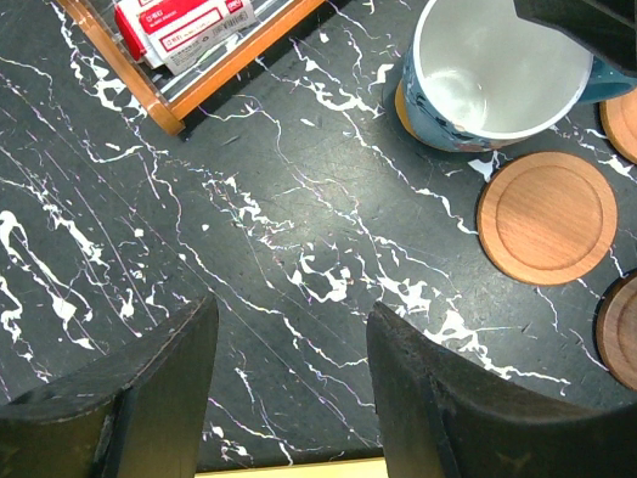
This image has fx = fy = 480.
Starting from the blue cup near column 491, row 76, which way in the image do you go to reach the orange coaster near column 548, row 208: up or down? down
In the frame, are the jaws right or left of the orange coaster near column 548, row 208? left
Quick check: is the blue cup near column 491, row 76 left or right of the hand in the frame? right
